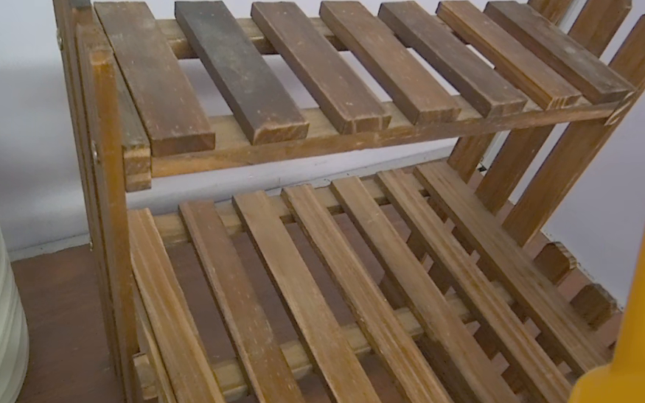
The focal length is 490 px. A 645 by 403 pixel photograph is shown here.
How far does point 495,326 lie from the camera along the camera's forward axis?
328 millimetres

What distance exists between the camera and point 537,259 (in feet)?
1.24

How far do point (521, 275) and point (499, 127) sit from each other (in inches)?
5.22

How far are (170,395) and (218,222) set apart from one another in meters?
0.12

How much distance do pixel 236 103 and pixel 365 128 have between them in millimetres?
56

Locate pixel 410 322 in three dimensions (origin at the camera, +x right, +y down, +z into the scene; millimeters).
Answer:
(55, 74, 317)

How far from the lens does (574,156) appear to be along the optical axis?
0.36m

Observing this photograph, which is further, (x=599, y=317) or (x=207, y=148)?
(x=599, y=317)

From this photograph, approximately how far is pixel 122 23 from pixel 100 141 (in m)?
0.08

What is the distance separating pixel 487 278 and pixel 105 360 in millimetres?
321

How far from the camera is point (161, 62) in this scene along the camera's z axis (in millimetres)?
212

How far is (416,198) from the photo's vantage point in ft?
1.28

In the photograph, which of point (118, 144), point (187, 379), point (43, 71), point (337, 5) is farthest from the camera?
point (43, 71)

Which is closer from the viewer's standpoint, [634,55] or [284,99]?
[284,99]

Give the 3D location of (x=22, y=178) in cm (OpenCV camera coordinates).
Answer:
(-26.6, -1.8, 42.2)

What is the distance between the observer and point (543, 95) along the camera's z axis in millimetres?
280

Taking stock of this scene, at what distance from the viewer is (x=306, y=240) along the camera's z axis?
1.240ft

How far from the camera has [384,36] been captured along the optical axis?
0.28m

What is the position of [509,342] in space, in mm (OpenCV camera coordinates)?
(117, 86, 320)

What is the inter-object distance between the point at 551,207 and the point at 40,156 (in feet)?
1.36

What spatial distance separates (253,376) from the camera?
25.6 cm

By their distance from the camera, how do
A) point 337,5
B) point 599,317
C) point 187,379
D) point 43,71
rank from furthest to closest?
point 43,71 > point 599,317 > point 337,5 > point 187,379

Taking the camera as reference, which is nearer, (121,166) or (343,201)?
(121,166)
